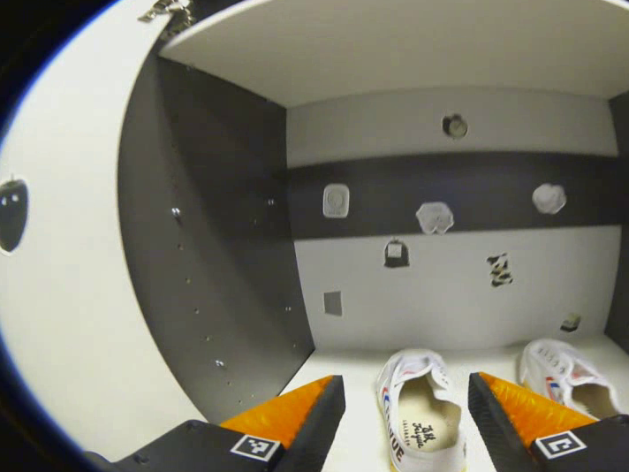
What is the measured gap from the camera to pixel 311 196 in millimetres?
392

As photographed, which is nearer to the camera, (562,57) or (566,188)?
(562,57)

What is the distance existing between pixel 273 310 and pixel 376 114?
1.038 ft

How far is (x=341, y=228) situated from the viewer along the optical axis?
0.38 meters

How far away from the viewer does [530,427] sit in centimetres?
5.7

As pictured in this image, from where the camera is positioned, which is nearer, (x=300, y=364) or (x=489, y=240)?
(x=489, y=240)

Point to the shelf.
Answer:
(360,464)

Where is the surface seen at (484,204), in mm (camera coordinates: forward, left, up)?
(304, -209, 47)

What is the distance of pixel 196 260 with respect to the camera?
24.0cm

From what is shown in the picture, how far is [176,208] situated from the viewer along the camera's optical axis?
0.22m

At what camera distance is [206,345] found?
0.23m

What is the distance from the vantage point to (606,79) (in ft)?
0.47

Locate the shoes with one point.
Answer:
[420,424]

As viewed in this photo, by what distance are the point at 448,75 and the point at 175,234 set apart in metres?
0.35

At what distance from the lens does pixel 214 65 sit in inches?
9.06

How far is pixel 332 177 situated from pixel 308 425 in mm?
335

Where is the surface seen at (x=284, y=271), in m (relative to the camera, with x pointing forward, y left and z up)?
(0.387, 0.044, -0.055)

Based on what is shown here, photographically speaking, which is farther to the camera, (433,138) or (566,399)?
(433,138)

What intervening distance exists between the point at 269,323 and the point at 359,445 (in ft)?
0.64
